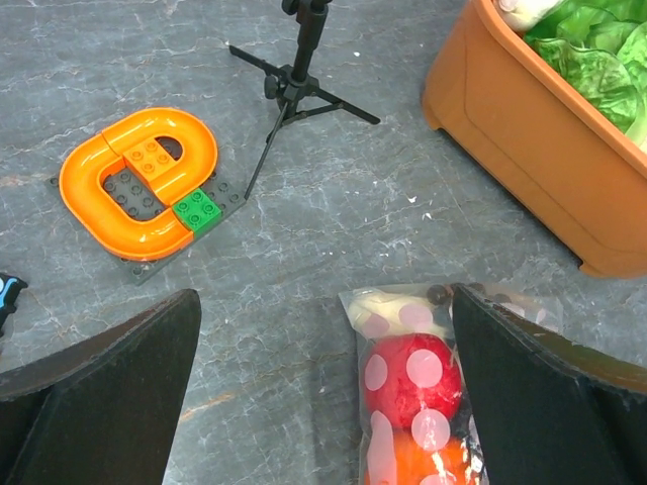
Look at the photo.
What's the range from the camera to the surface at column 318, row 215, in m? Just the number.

0.452

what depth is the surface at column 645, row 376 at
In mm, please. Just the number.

76

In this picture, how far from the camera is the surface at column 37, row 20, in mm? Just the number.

452

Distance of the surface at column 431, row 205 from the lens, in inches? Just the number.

19.3

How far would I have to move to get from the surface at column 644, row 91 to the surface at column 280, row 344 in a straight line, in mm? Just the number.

386

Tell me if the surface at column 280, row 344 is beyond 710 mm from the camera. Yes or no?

no

